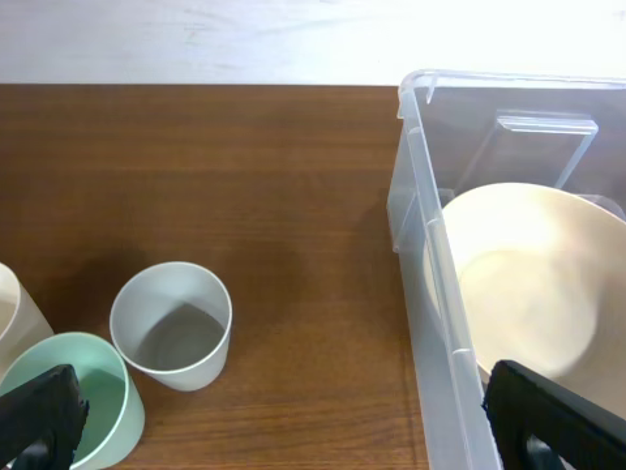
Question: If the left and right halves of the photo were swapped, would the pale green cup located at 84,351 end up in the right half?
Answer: yes

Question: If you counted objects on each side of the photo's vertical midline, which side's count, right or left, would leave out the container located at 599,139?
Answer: left

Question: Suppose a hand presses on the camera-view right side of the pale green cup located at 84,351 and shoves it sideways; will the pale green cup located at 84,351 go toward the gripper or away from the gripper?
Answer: away from the gripper

